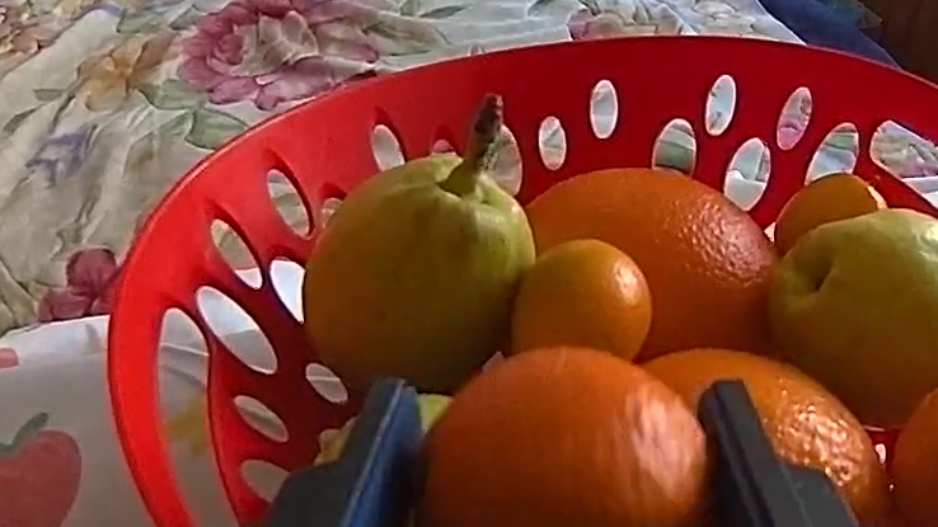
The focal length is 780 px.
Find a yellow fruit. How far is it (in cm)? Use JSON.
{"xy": [411, 285], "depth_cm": 17.5}
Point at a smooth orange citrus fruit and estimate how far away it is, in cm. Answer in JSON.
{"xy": [566, 498], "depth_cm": 9.3}
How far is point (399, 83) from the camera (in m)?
0.24
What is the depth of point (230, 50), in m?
0.94
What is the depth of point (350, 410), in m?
0.21
